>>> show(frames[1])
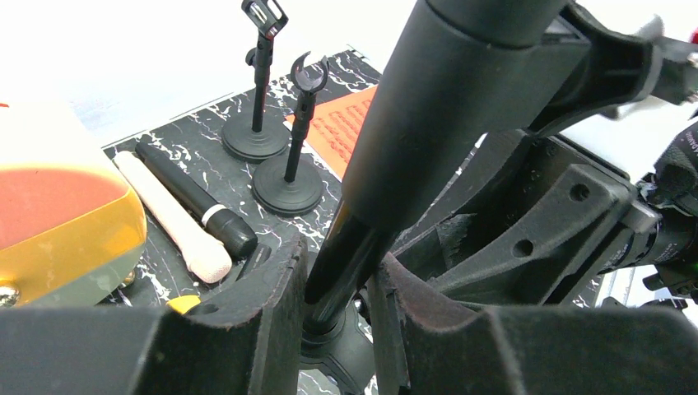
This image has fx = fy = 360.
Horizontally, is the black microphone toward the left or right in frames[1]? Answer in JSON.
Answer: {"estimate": "left"}
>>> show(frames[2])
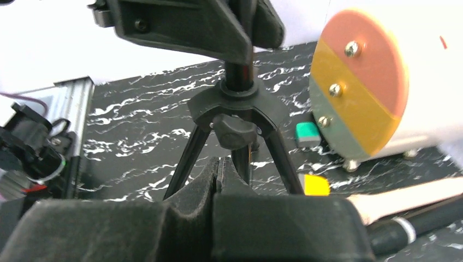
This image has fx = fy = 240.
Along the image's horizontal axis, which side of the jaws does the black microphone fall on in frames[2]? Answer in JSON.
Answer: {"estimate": "right"}
